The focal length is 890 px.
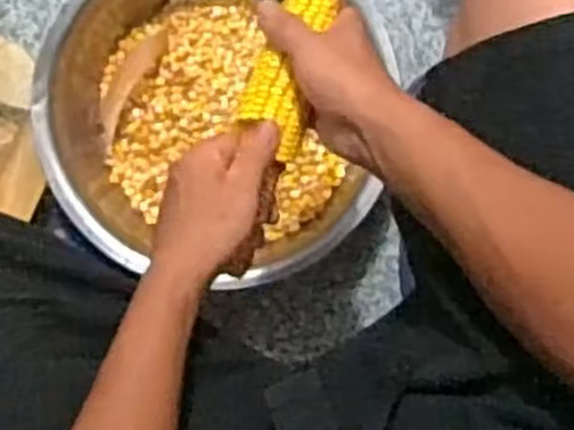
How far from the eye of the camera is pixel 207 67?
888mm

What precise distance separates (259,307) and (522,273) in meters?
0.486

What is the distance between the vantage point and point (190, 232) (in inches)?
21.60

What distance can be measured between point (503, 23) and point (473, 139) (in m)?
0.075

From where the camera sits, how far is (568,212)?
17.99 inches

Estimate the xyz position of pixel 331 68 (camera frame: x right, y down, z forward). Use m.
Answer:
(0.028, -0.090, 0.543)

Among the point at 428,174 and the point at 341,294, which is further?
the point at 341,294

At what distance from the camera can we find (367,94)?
0.528 metres

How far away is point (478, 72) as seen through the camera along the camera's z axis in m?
0.526

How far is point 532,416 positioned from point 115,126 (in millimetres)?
538

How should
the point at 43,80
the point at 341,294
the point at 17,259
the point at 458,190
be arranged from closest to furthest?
the point at 458,190 < the point at 17,259 < the point at 43,80 < the point at 341,294

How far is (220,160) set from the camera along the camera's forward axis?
57.2cm

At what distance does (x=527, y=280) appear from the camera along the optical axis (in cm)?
45.3

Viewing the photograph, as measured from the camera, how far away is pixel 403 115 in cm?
51.6

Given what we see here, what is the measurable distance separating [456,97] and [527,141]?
57 mm

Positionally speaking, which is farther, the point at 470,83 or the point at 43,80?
the point at 43,80

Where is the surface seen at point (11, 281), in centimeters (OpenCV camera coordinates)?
(-16.7, 4.0, 53.4)

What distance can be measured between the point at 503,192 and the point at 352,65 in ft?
0.418

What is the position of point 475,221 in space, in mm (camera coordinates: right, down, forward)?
(100, 3, 477)

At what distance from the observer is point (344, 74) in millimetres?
538

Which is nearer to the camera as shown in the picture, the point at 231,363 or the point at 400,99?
the point at 400,99

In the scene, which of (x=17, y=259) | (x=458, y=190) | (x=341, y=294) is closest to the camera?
(x=458, y=190)

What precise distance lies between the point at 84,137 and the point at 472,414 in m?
0.515
